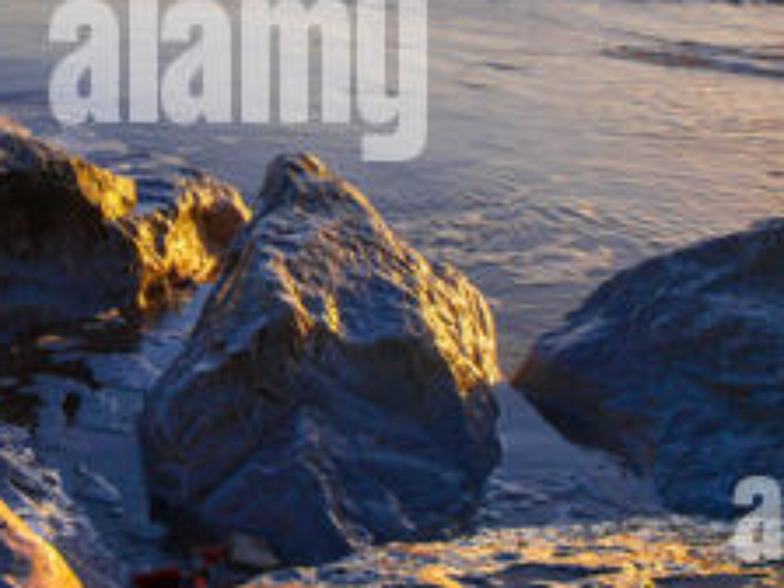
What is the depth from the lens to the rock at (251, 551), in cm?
243.2
